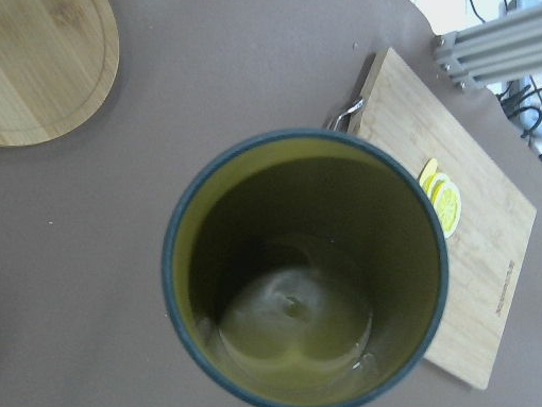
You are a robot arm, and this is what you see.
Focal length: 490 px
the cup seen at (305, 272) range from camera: 20 cm
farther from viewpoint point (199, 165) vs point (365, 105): point (365, 105)
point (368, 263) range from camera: 18 cm
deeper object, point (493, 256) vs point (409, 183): point (493, 256)
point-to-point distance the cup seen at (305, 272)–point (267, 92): 25 cm
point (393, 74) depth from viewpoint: 48 cm
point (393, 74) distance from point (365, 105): 5 cm
